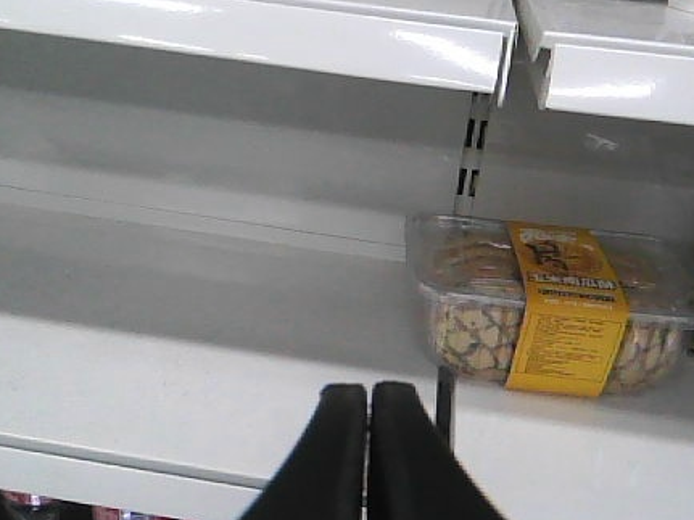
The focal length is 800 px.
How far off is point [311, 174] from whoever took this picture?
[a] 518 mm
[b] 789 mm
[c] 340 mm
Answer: b
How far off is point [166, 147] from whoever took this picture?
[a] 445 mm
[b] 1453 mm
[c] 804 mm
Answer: c
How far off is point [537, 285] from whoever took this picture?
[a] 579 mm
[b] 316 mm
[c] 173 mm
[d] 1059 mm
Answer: a
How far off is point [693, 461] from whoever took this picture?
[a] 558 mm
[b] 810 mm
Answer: a
